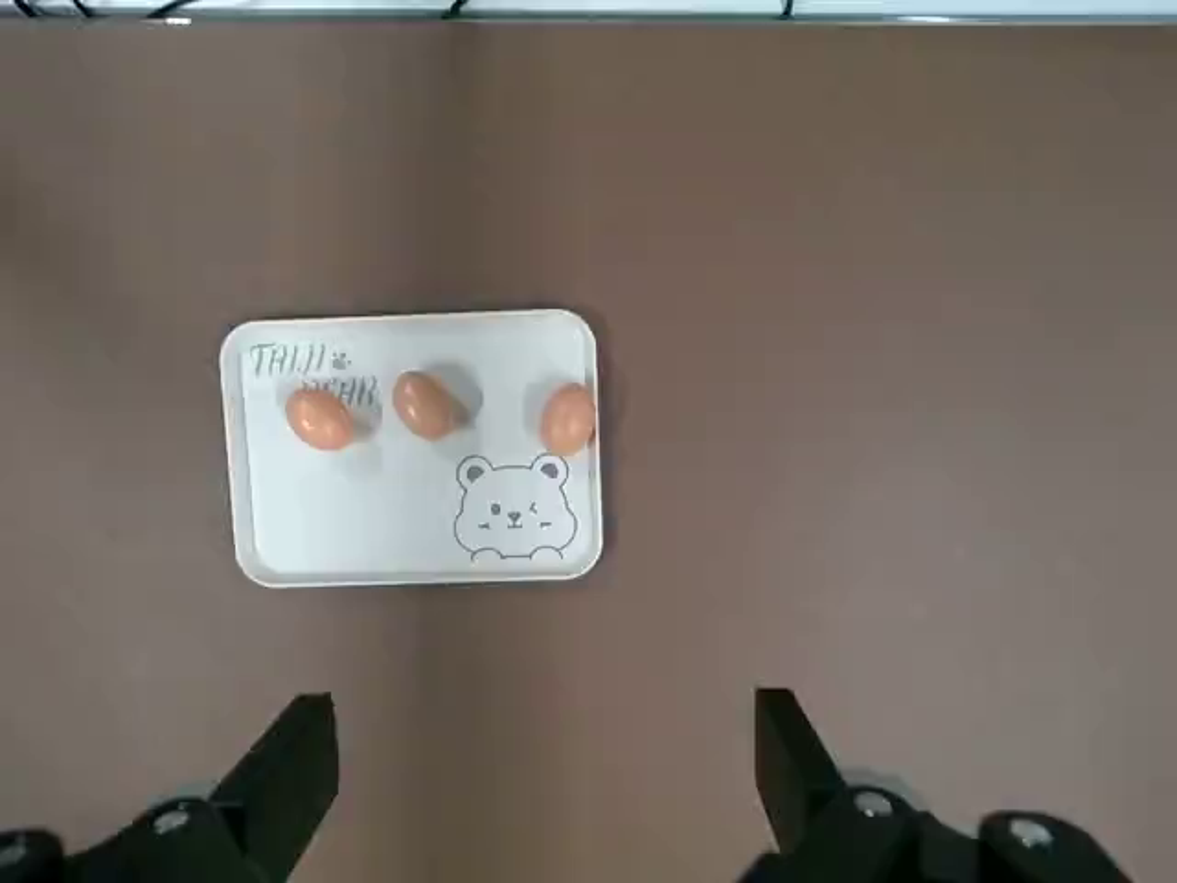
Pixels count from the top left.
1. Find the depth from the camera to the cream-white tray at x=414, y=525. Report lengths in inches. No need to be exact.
~24 in
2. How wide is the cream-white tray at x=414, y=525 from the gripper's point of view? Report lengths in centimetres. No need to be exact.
~31 cm
